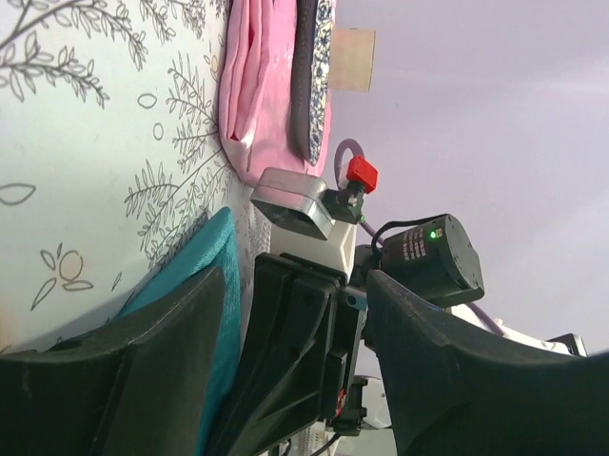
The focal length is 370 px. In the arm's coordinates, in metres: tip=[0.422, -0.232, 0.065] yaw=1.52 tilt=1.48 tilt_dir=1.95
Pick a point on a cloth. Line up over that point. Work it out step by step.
Cloth: pixel (212, 247)
Spot straight below the gripper: (181, 269)
Gap right in the picture ≈ 0.005 m
Gap up in the picture ≈ 0.008 m
Picture right, in the arm's axes = (cos(yaw), sin(yaw)) = (cos(1.52), sin(1.52)) = (0.051, 0.999)
Picture up, in the arm's axes = (-sin(yaw), cos(yaw)) = (-0.999, 0.051)
Move = gap right · picture right + gap up · picture up = 0.005 · (0.051, 0.999) + 0.008 · (-0.999, 0.051) = (-0.008, 0.005) m
New position = tip + move = (0.422, -0.232) + (-0.008, 0.005) = (0.414, -0.227) m
Length of the move = √((-0.008)² + 0.005²) = 0.009 m
Lined up before moving (within 0.02 m)? 0.009 < 0.02, so yes
